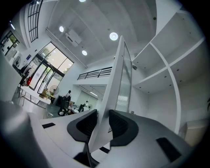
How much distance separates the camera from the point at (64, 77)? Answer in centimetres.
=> 404.0
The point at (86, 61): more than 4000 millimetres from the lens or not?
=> yes
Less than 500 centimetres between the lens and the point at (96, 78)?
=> yes
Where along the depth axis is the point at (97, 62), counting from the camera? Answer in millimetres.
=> 4573
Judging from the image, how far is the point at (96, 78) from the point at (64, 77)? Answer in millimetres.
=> 3550
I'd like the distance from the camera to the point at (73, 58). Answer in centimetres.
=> 454.3
